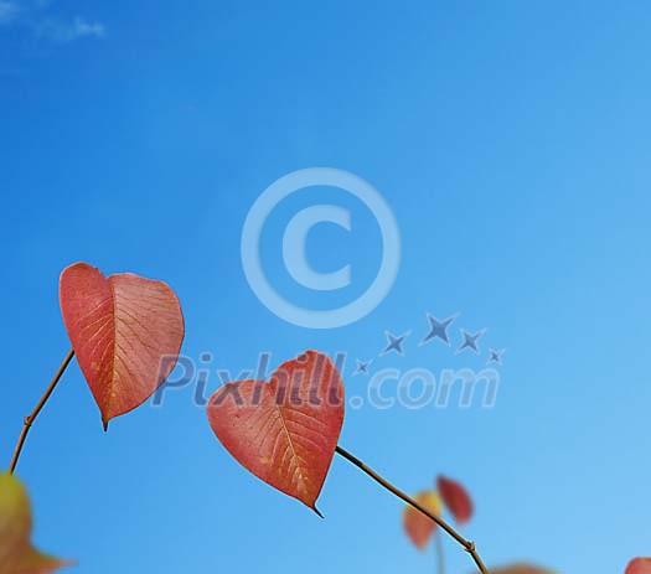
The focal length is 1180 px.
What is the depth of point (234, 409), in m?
0.448
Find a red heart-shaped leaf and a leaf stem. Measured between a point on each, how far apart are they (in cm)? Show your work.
Red heart-shaped leaf: pixel (120, 334), depth ≈ 44.5 cm
Leaf stem: pixel (37, 410), depth ≈ 44.5 cm
Difference in the image plane ≈ 4.3 cm
Depth difference = 44.5 - 44.5 = 0.0 cm
Straight-line distance = √(difference in the image plane² + depth difference²) = √(4.3² + 0.0²) = 4.3 cm
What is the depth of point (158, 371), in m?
0.436
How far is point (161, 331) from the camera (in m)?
0.445
